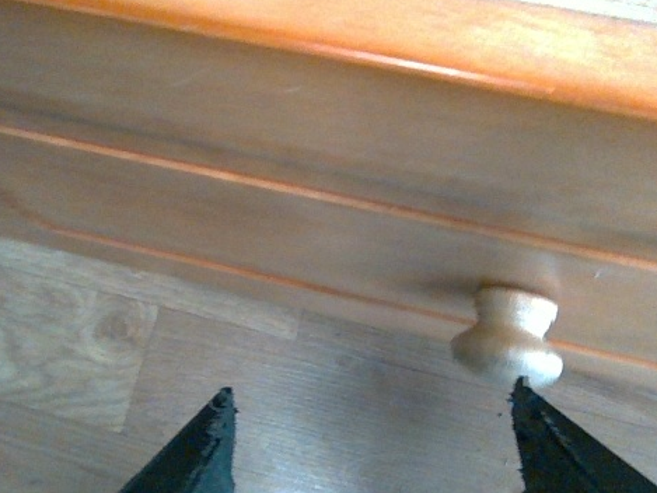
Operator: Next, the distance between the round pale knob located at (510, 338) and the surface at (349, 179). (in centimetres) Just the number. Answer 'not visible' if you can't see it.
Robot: 5.0
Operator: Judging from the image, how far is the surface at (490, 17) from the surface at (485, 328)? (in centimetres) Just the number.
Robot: 7.1
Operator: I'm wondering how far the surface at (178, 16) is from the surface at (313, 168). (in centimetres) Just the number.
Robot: 3.5
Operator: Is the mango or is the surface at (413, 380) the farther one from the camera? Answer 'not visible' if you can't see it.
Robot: not visible
